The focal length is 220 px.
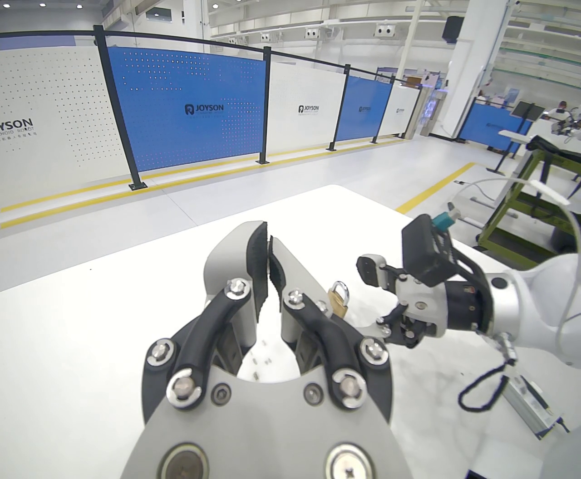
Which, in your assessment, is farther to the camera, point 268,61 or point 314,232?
point 268,61

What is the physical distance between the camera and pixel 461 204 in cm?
244.0

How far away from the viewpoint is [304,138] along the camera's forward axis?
3026mm

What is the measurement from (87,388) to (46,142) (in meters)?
1.96

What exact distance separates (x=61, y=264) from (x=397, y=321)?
163.7 centimetres

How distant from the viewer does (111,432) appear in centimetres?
21.9

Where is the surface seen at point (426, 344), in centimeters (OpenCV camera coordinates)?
(24.3, 16.4, 33.6)

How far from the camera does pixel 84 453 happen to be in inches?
7.82

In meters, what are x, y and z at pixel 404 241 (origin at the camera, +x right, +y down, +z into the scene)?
(0.131, -0.001, 0.216)

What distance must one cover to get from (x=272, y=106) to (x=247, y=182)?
3.295ft

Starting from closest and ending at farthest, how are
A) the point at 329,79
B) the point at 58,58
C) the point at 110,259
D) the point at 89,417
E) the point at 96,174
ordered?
1. the point at 89,417
2. the point at 110,259
3. the point at 58,58
4. the point at 96,174
5. the point at 329,79

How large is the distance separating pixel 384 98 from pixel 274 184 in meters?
3.09

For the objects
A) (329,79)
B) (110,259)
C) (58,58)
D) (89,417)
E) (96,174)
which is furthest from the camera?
(329,79)

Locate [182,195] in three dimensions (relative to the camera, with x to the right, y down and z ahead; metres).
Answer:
(-0.791, -0.397, 1.846)

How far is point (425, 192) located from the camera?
255.4cm

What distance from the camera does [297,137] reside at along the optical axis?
2927mm

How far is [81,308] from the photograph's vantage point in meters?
0.34

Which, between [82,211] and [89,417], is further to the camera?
[82,211]

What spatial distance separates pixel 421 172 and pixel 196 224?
3.21 meters

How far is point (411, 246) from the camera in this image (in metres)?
0.20

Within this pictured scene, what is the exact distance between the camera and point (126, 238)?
1.38 meters

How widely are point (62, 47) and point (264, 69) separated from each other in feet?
5.38

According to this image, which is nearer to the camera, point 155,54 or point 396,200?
point 155,54
